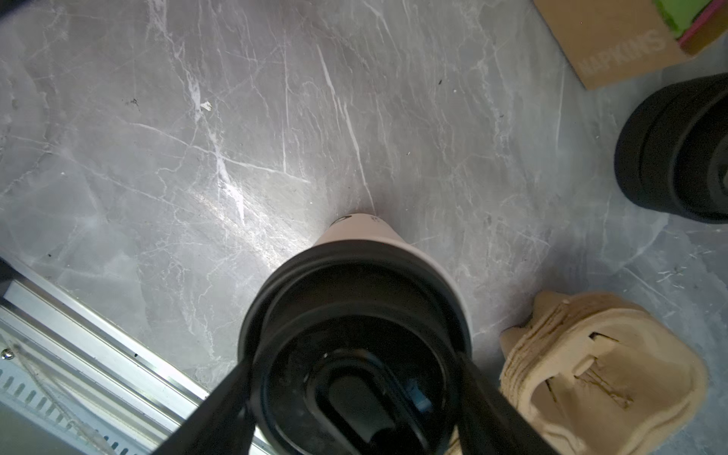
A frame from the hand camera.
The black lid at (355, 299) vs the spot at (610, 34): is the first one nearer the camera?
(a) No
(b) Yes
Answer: (b)
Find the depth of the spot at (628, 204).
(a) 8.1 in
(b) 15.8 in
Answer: (a)
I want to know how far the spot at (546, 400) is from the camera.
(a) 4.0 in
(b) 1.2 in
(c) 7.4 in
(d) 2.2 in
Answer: (c)
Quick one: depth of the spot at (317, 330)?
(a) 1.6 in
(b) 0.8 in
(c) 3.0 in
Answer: (c)
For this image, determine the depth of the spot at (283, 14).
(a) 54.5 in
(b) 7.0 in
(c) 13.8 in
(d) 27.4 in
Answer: (b)
